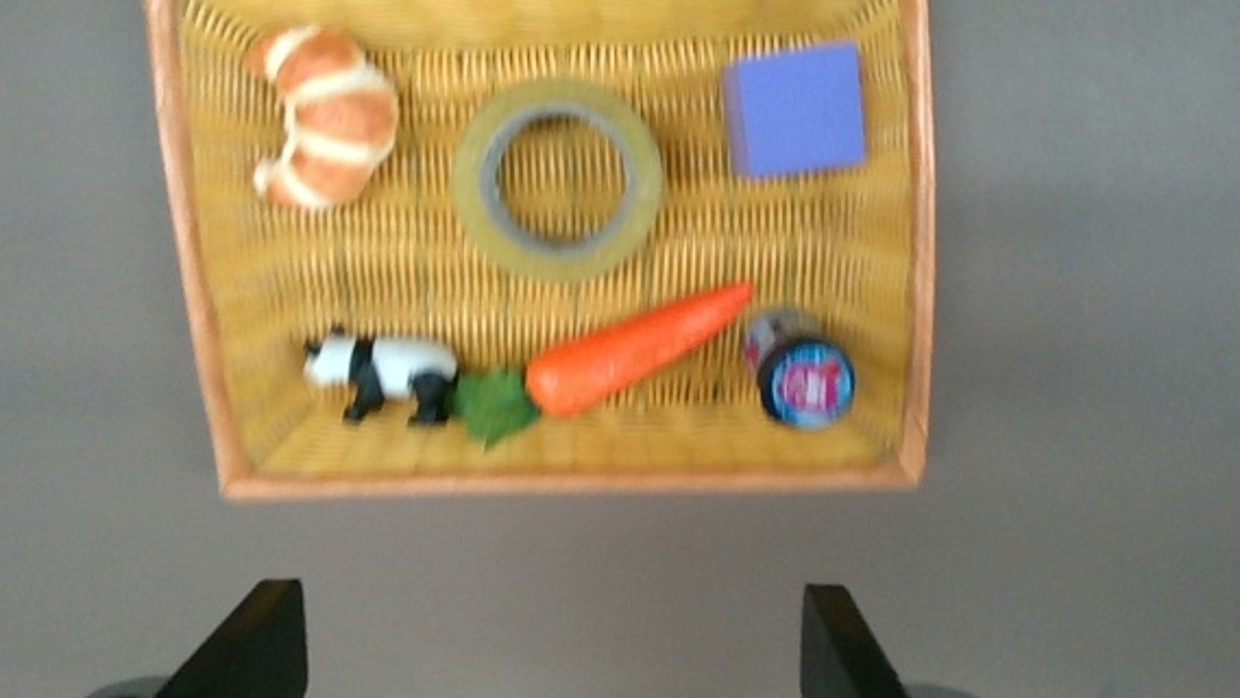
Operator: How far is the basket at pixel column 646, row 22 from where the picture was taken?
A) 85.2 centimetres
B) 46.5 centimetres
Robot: B) 46.5 centimetres
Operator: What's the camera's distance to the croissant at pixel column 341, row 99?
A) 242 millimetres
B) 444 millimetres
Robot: B) 444 millimetres
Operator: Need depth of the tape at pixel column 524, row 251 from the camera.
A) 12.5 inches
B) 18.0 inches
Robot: B) 18.0 inches
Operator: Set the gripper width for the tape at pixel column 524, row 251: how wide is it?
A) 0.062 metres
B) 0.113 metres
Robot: B) 0.113 metres
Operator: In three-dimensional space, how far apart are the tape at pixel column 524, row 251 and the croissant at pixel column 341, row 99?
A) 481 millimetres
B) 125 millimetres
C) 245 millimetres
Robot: B) 125 millimetres
